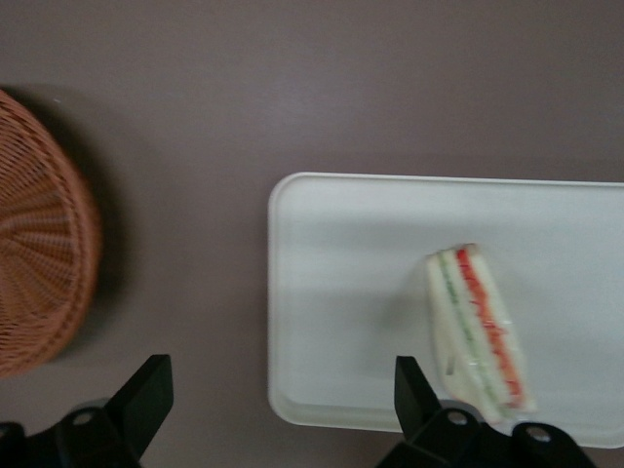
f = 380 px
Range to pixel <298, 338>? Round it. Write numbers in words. thirty-nine centimetres
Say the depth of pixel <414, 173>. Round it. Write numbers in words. thirty-five centimetres
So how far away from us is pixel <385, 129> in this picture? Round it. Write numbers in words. thirty-four centimetres
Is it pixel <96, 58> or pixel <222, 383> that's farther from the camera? pixel <222, 383>
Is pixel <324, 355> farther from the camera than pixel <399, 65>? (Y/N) Y
